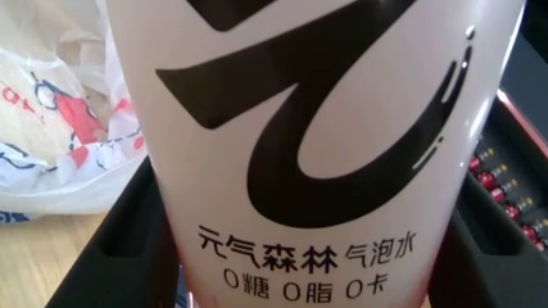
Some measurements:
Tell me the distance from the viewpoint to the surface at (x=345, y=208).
6.6 centimetres
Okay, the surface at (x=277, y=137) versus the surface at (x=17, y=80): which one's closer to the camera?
The surface at (x=277, y=137)
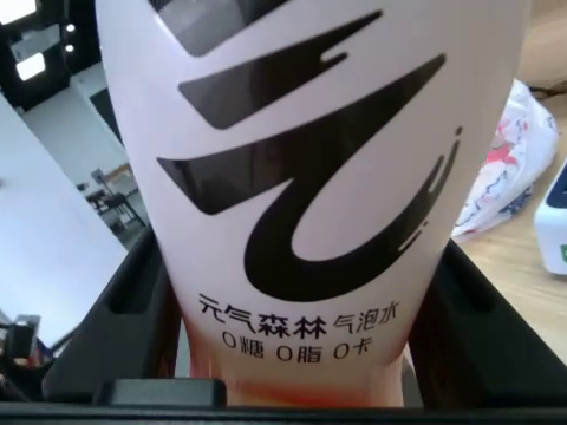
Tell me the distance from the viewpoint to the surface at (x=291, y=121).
5.2 centimetres
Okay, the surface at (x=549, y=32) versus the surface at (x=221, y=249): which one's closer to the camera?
The surface at (x=221, y=249)
